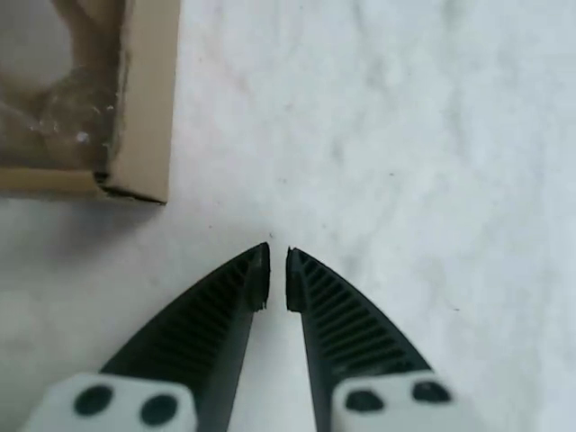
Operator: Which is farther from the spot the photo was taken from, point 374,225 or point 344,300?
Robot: point 374,225
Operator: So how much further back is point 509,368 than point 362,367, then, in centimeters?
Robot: 10.4
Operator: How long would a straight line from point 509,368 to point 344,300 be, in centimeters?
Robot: 12.9
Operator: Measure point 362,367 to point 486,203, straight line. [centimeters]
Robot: 13.9
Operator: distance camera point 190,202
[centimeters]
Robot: 18.1
